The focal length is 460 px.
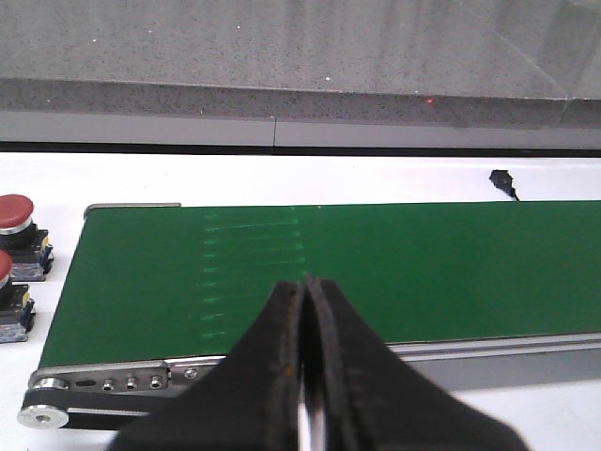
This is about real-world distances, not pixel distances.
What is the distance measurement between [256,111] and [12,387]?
0.37 metres

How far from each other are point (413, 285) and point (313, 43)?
421 mm

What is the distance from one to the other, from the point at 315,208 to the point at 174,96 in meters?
0.23

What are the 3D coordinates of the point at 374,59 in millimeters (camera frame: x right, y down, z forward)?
(100, -201, 638)

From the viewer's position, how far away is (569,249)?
1.368ft

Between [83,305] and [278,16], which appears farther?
[278,16]

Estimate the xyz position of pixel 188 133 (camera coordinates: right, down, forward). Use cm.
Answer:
(-14.2, -9.1, 58.1)

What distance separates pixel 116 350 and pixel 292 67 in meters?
0.41

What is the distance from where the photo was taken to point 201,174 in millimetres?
564

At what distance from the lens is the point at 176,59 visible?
22.69 inches

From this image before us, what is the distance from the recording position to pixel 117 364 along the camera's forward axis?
29.3cm

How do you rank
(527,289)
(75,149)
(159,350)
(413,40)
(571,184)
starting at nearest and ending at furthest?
(159,350) → (527,289) → (75,149) → (571,184) → (413,40)

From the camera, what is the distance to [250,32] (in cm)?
66.8

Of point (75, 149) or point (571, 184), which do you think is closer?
point (75, 149)

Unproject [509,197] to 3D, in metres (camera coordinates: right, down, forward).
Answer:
(0.259, -0.011, 0.579)

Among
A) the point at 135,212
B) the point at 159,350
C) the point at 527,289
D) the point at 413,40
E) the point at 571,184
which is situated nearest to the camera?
the point at 159,350

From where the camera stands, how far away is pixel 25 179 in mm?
523

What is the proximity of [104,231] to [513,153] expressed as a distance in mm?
549

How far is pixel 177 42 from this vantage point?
2.014 ft

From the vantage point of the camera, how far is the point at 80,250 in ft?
1.19

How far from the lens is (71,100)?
528 mm

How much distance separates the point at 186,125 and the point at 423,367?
388 mm
